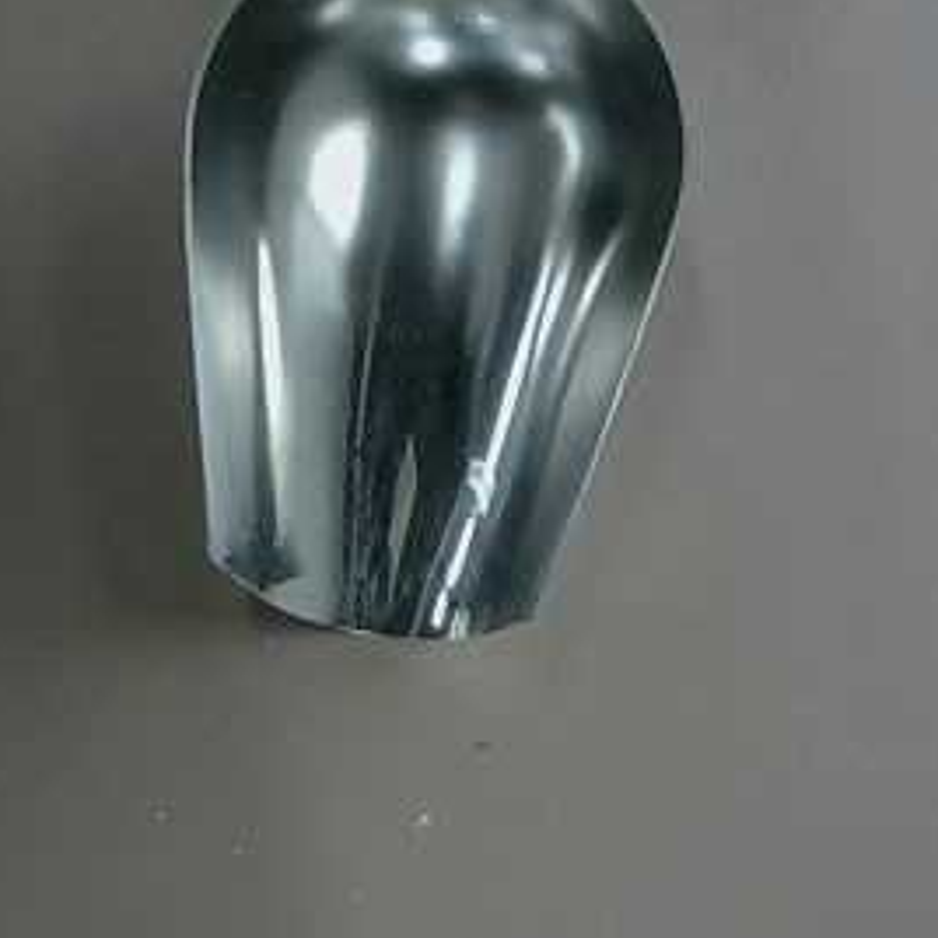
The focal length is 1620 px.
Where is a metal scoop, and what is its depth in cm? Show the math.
Pixel: (435, 110)
Endpoints: (194, 115), (677, 115)
Span in pixels = 677 − 194 = 483 px
Physical span ≈ 9.3 cm
Depth = focal length × physical span / span in pixels = 1620 × 9.3 / 483 = 31.2 cm
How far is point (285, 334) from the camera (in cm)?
32.2
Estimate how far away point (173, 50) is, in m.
0.355
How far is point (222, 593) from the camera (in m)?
0.349
